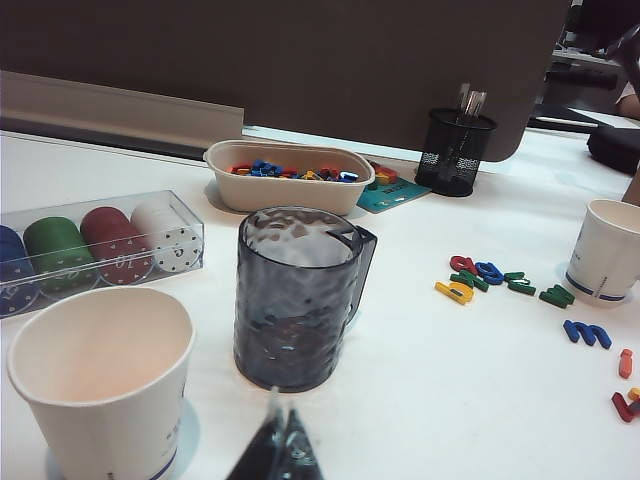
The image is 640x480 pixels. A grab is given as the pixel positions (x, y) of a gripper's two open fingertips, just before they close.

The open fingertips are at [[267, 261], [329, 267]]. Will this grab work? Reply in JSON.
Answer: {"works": false, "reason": "too_narrow"}

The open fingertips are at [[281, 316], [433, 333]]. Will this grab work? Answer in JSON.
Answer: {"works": false, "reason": "finger_hits_object"}

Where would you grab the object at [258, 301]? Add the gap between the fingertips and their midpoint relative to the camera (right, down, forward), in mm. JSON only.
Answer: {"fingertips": [[226, 266], [367, 283]], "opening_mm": 90, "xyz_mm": [-18, 23, 288]}

